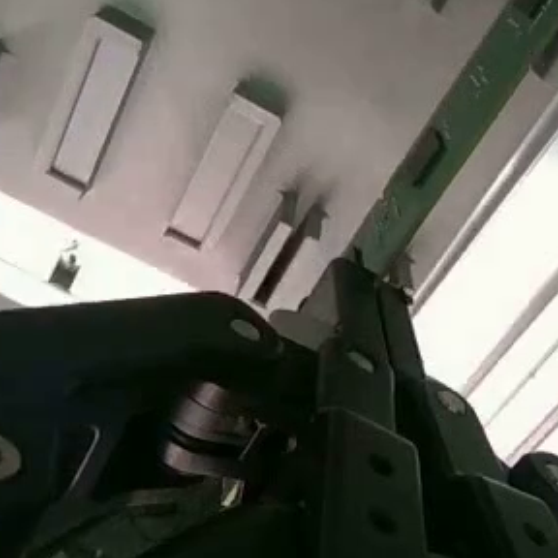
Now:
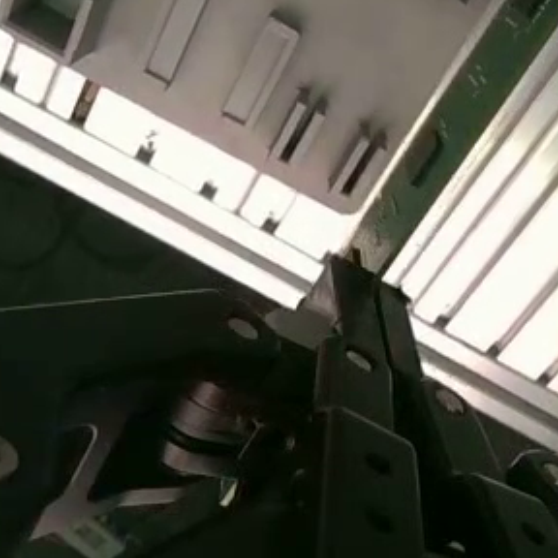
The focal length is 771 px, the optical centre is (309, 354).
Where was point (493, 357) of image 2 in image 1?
hidden
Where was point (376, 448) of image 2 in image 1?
on the gripper
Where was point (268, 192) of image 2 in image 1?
hidden
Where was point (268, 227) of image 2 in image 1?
hidden
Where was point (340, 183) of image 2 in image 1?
hidden
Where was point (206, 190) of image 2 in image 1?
hidden
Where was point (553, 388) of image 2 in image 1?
out of view
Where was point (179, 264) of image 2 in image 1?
hidden
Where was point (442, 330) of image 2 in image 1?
hidden
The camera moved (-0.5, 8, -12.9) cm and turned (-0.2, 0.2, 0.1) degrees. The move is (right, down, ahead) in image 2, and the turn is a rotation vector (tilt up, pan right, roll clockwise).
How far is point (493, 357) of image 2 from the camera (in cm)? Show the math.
Same point in image 1: hidden, so can't triangulate
Depth by eye ≈ 48.3 cm
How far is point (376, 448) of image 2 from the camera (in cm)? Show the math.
Same point in image 1: it moves with the camera, so can't triangulate
Depth by eye ≈ 10.0 cm
